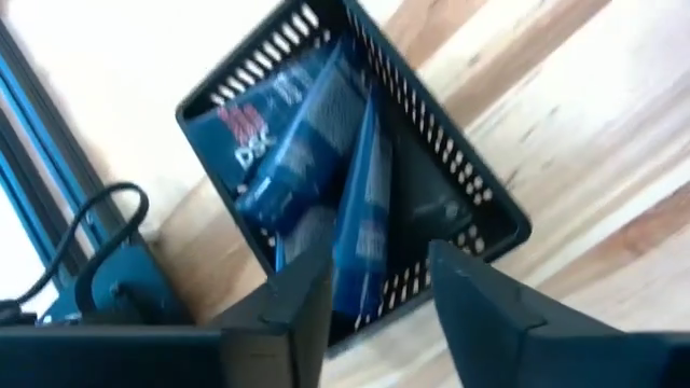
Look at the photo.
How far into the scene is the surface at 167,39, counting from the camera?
25.8 cm.

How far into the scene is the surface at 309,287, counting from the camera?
7.2 cm.

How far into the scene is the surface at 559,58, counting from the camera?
18.3 cm.

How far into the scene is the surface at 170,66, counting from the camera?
25.8 cm.

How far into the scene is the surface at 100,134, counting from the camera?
28.1 cm.

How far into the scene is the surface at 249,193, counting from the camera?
17.6 cm.

